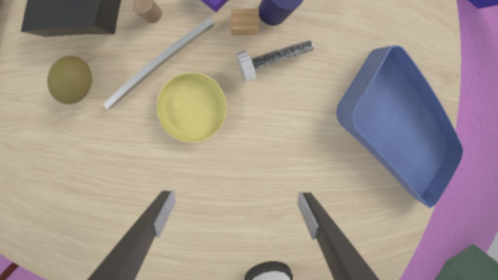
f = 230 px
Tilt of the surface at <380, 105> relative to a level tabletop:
0 degrees
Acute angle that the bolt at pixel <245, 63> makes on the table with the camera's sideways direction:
19 degrees
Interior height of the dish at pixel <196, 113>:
0.6 inches
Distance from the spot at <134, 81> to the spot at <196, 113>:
3.6 inches
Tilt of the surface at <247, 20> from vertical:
90 degrees
